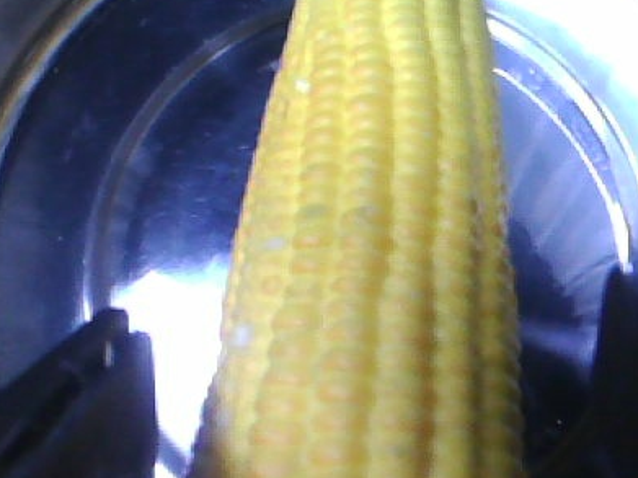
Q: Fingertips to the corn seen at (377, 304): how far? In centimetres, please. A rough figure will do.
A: 2 centimetres.
